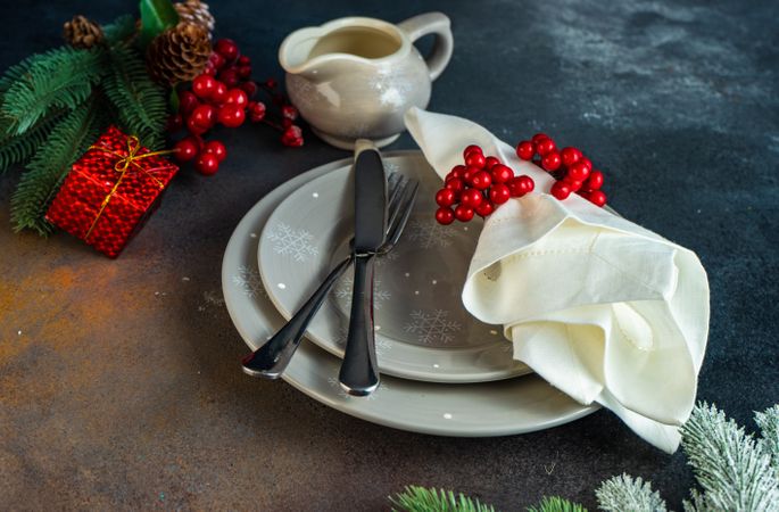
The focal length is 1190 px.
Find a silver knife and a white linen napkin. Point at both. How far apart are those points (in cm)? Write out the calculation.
Silver knife: at (363, 282), depth: about 79.1 cm
White linen napkin: at (583, 292), depth: about 73.1 cm
Offset in the image plane: about 13.7 cm
Depth offset = 79.1 - 73.1 = 6.0 cm
Total distance = sqrt(offset in the image plane^2 + depth offset^2) = sqrt(13.7^2 + 6.0^2) = 15.0 cm
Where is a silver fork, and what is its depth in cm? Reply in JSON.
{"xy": [304, 316], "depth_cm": 74.8}
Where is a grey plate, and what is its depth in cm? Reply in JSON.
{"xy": [392, 391], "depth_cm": 73.1}
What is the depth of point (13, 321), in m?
0.805
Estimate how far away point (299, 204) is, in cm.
86.5
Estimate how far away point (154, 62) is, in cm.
96.8
